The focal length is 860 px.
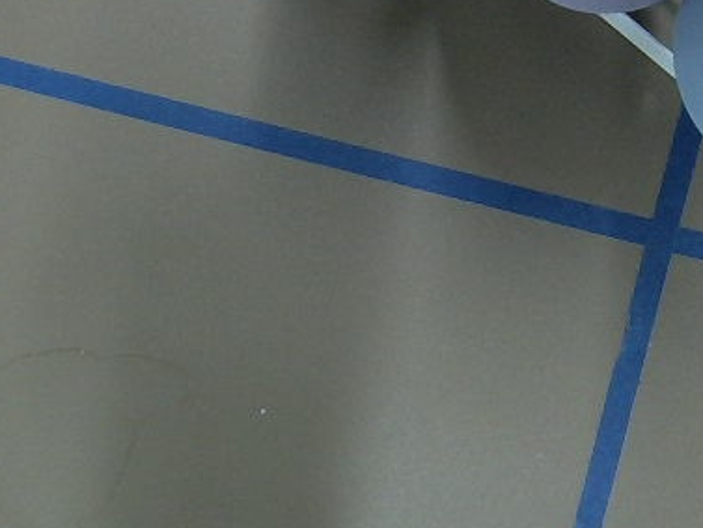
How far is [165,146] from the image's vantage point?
31.5 cm

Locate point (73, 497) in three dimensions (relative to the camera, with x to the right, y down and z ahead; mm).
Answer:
(-102, 85, 324)

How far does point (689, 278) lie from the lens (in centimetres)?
30.8

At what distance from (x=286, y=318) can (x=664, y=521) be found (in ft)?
0.507

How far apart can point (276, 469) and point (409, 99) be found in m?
0.143

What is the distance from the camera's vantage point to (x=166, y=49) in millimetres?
313

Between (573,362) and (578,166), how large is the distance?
7.1cm

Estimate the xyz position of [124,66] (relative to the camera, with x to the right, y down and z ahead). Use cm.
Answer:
(-8.4, -7.3, 31.4)

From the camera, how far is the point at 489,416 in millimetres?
315

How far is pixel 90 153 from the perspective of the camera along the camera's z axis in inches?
12.46

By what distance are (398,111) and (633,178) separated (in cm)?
8.8

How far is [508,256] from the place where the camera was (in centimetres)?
31.1

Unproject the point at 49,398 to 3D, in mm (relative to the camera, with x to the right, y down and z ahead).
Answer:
(-111, 49, 322)

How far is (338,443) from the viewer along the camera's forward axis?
1.043 feet

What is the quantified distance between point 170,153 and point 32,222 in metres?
0.057

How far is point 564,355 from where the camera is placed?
31.2 centimetres

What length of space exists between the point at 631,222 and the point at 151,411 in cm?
18.7

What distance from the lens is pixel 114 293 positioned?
319mm
